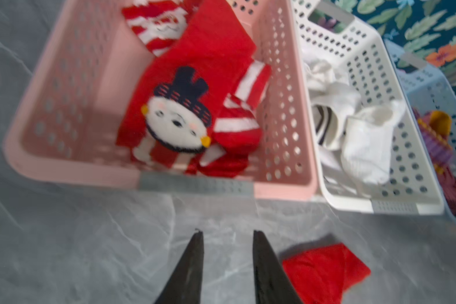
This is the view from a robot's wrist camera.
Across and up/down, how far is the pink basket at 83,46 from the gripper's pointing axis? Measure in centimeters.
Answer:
left 12.3 / up 7.4
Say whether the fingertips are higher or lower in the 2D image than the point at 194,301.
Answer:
higher
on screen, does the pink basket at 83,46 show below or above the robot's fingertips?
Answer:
above
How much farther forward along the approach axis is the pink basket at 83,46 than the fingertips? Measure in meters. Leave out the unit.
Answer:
0.111
